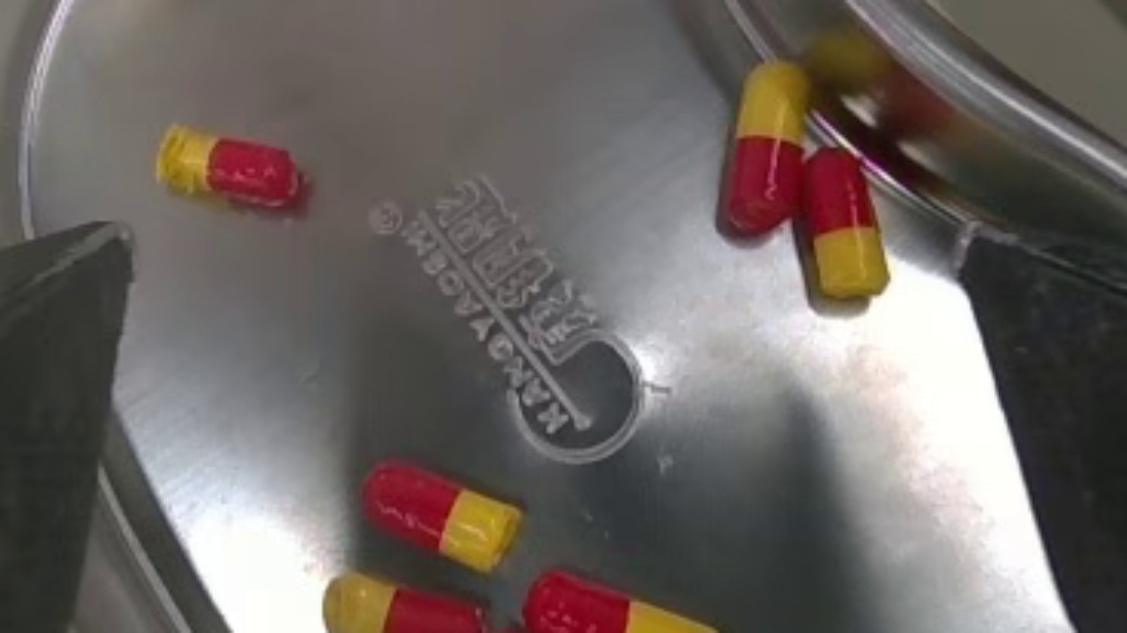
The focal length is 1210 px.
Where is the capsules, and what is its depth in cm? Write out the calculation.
Pixel: (443, 511)
Edges: (367, 484), (511, 546)
Span in pixels = √((511 - 367)² + (546 - 484)²) = 157 px
Actual span ≈ 1.8 cm
Depth = focal length · actual span / span in pixels = 1210 · 1.8 / 157 = 13.9 cm
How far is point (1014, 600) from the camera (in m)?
0.125
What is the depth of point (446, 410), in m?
0.147
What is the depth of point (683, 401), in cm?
14.2
